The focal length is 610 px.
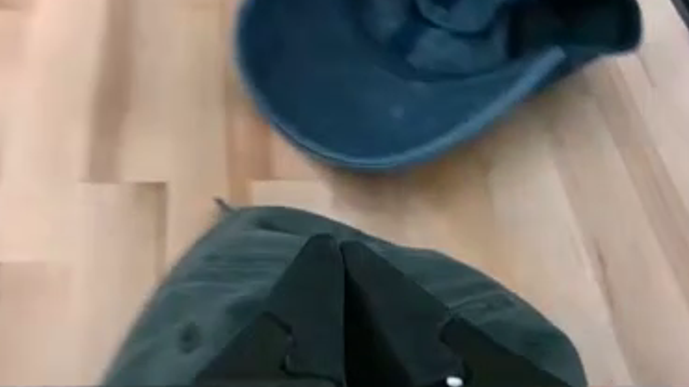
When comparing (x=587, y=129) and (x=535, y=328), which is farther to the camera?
(x=587, y=129)

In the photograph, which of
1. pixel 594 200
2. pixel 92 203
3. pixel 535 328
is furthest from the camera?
pixel 594 200

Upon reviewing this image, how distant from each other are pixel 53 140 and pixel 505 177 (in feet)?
0.828

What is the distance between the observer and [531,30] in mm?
383

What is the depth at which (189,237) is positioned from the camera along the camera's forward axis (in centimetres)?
29.9

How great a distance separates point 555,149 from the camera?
36.7 centimetres

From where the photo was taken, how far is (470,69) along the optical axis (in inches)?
14.81

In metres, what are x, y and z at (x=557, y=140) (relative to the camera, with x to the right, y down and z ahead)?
(0.127, -0.032, 0.372)

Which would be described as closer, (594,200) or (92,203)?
(92,203)

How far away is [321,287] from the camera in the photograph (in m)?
0.085

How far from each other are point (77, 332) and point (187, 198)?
84mm

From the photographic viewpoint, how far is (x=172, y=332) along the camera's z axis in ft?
0.678

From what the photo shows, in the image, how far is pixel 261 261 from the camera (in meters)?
0.217

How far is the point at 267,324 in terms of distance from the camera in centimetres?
7.3

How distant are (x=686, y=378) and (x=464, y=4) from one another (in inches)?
9.73

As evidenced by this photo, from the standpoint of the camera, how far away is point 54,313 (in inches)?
10.57

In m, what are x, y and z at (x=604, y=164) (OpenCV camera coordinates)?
(0.152, -0.018, 0.368)

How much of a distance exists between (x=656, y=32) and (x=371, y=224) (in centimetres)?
26.9

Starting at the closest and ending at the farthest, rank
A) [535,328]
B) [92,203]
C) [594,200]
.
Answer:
1. [535,328]
2. [92,203]
3. [594,200]

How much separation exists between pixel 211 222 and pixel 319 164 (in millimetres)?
69

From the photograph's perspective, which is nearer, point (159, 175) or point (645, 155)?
point (159, 175)

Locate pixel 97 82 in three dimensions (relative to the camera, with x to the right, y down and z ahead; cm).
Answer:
(-14.4, -6.4, 33.6)
